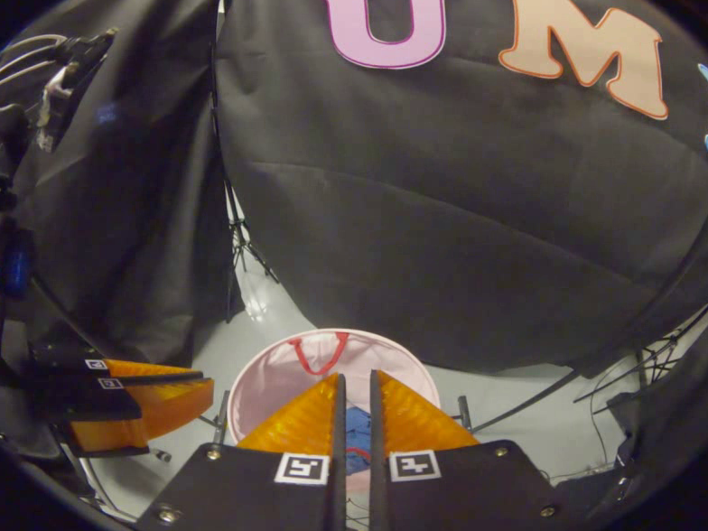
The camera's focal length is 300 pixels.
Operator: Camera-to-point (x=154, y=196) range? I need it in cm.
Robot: 59.2 centimetres
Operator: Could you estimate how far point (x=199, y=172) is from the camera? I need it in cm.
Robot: 63.7 centimetres
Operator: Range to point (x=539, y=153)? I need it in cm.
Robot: 38.1 centimetres
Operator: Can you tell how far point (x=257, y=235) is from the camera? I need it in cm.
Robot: 85.5 centimetres
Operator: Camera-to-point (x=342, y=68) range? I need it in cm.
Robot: 45.3 centimetres
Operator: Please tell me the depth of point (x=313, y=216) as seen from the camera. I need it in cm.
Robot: 70.3 centimetres
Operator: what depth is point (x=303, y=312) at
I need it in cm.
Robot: 101.5 centimetres
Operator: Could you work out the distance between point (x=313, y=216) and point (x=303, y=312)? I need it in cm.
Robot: 46.0 centimetres
